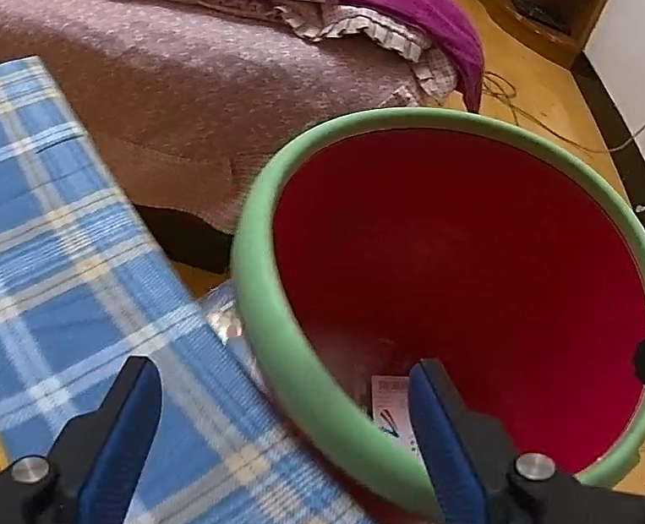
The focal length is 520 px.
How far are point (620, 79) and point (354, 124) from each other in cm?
188.7

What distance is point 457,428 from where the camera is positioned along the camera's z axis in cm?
8.9

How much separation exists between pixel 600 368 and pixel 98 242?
298 mm

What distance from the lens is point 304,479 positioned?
7.34 inches

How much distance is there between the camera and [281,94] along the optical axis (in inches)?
23.57

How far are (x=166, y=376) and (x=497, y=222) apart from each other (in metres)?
0.25

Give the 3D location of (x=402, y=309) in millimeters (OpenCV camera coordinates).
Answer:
(69, 41, 442)

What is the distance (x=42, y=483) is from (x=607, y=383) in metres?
0.30

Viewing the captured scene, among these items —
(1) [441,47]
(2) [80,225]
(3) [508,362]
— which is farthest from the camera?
(1) [441,47]

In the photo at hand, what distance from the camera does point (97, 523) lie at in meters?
0.07

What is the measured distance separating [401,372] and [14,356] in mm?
347

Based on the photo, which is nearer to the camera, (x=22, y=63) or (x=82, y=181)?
(x=82, y=181)

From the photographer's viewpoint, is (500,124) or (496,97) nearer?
(500,124)

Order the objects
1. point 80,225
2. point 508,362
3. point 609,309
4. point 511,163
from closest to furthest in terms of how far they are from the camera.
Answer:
point 80,225 → point 609,309 → point 511,163 → point 508,362

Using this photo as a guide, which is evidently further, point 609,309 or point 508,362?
point 508,362

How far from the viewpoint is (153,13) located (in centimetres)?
59.3

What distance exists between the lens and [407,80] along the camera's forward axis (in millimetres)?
603

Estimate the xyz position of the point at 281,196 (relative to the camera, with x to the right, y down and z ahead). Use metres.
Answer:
(-0.020, -0.032, 0.249)

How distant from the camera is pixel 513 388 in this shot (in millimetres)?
385

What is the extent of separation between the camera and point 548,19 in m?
2.15

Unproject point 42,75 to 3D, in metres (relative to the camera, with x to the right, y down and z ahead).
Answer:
(-0.196, -0.130, 0.311)

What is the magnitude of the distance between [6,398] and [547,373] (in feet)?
1.10

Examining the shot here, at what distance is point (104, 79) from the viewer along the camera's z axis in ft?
1.97
